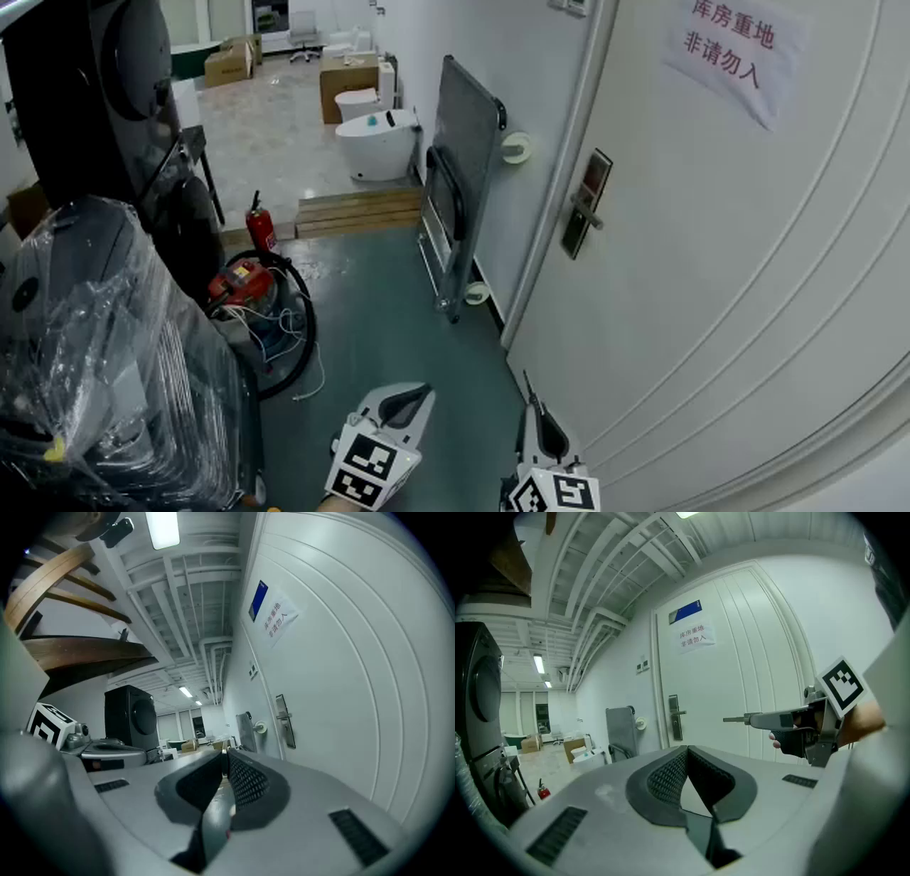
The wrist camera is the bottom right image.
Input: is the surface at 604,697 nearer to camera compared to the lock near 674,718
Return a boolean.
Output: False
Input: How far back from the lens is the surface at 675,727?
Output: 75.5 centimetres
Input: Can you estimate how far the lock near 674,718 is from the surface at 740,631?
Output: 72.2 centimetres
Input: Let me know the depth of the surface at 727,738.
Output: 59.3 centimetres
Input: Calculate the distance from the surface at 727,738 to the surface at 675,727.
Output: 36.1 centimetres
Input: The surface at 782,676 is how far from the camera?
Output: 45.0 centimetres
